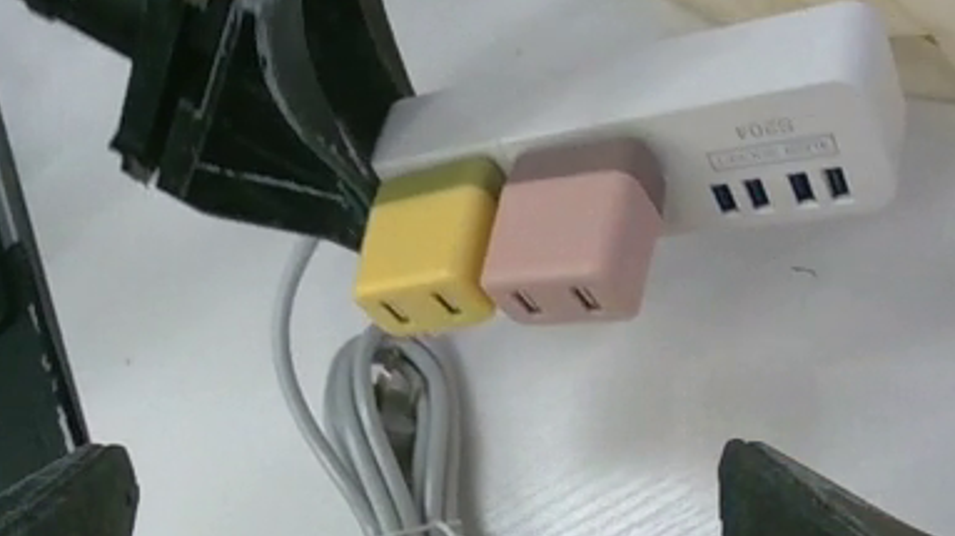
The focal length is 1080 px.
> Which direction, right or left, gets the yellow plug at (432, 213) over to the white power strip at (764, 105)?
right
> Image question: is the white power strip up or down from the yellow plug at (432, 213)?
up
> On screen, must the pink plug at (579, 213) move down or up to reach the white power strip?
up
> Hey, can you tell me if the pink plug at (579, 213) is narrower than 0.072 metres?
Yes
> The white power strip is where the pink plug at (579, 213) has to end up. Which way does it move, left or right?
right
